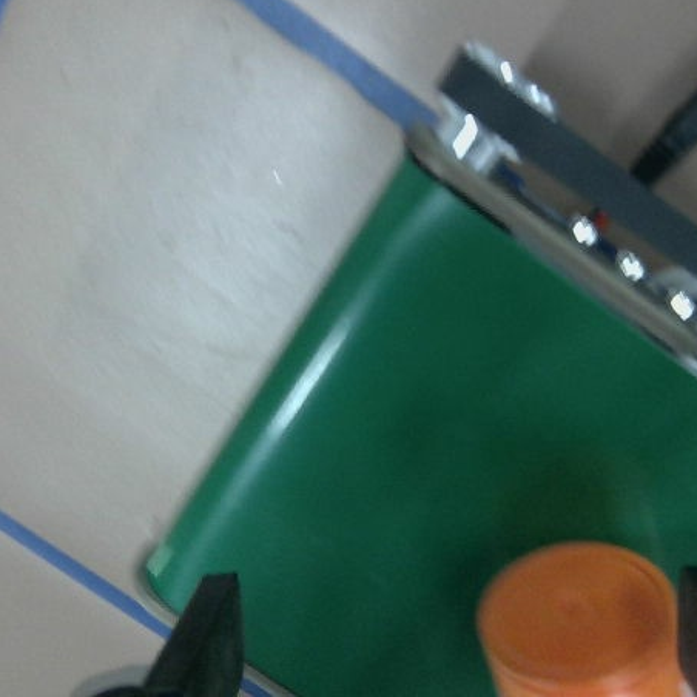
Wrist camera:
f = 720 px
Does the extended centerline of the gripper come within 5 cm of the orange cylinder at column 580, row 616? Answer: Yes
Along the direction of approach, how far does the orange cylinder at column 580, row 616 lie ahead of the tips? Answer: Roughly 1.8 cm
